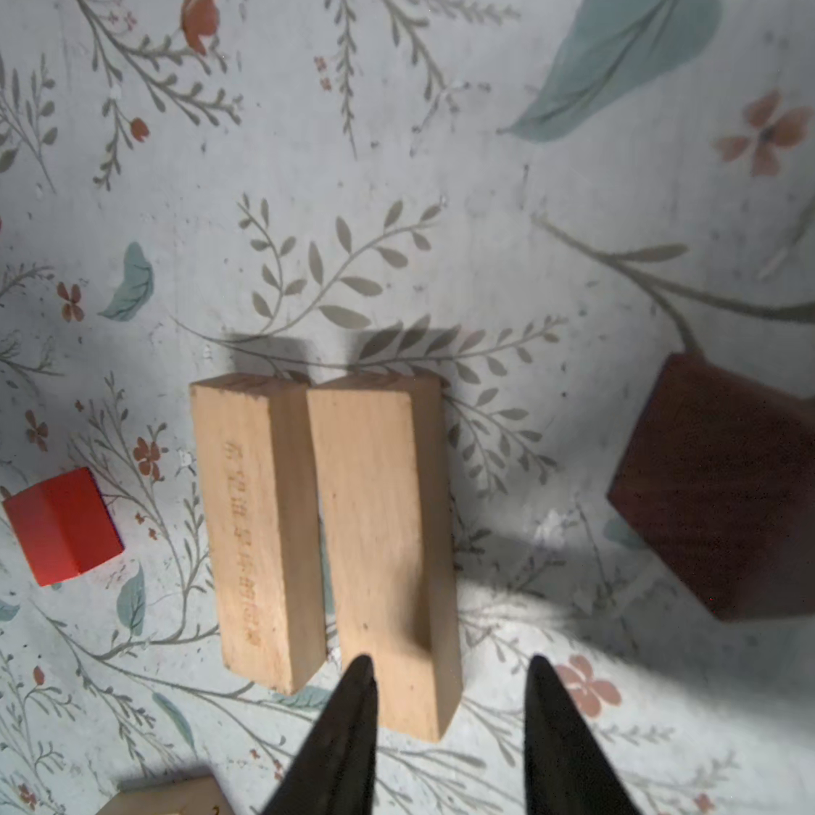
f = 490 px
**Question:** Which way, and how far, should the hand shift sideways to be centered on the red cube @ (57, 513) in inches? Just the number. Count right as positive.
**Answer:** -4.8

**Question:** How much does the wrist need to advance for the fingertips to be even with the red cube @ (57, 513) in inches? Just the number.
**Answer:** 2.5

